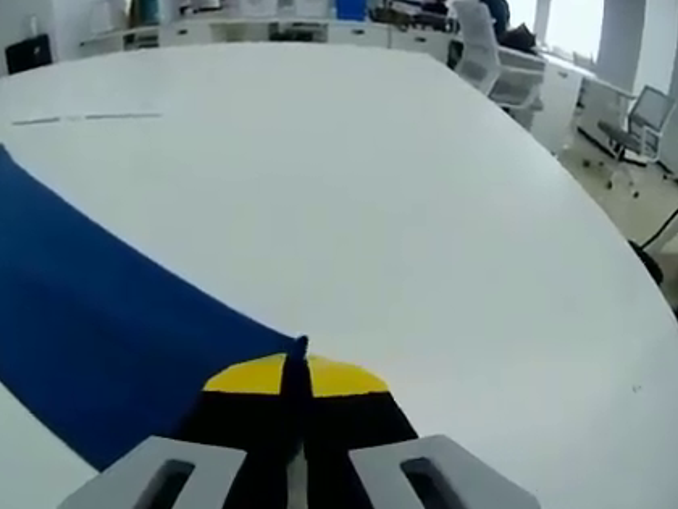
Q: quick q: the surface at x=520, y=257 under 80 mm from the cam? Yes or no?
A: no
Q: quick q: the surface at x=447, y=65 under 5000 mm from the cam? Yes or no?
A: yes
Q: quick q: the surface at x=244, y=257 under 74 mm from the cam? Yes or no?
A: no
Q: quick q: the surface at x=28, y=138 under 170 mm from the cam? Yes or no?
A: no
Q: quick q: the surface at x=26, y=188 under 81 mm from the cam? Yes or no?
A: no
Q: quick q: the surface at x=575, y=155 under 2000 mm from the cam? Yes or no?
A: no
